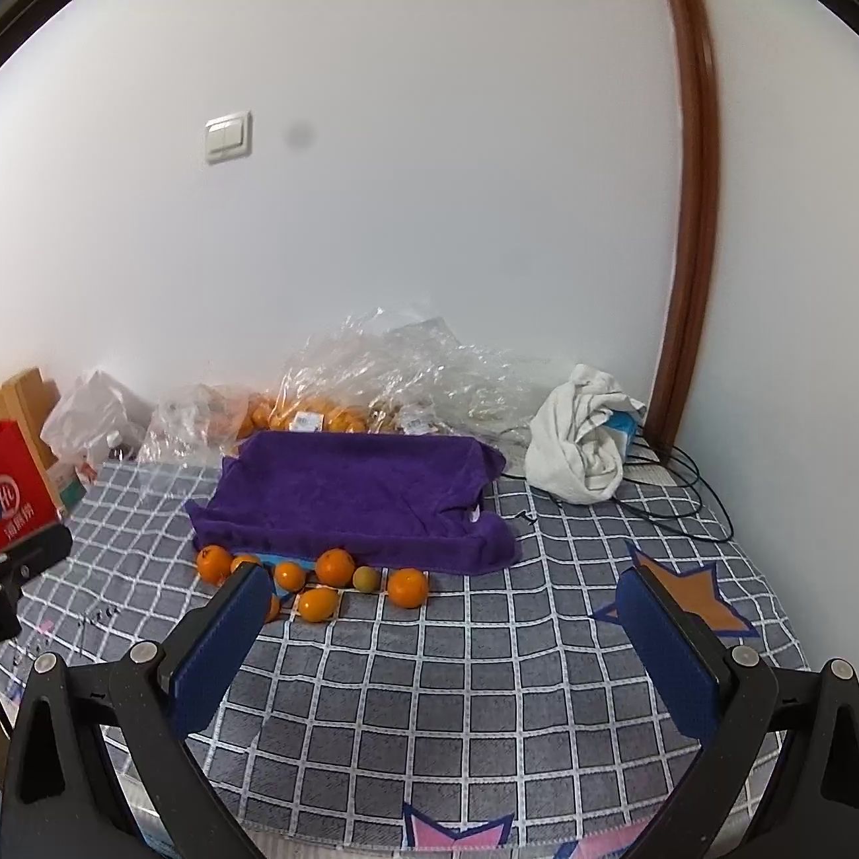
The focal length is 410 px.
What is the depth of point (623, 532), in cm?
46.3
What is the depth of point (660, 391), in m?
0.697
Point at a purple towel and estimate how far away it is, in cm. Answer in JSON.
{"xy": [389, 499], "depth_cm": 50.8}
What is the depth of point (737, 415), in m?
0.514
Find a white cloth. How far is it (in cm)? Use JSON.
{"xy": [573, 460], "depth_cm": 49.1}
